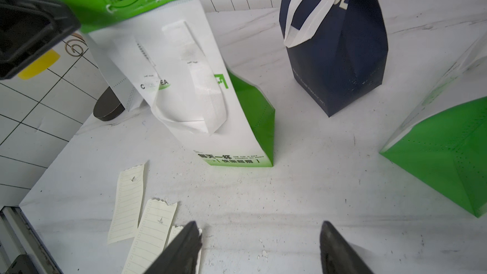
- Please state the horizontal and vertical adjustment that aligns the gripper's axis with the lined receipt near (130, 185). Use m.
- 0.266 metres to the left, then 0.185 metres down
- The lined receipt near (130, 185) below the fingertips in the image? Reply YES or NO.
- NO
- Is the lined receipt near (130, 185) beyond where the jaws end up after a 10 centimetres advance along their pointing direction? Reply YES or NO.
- YES
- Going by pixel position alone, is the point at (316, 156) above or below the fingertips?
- above
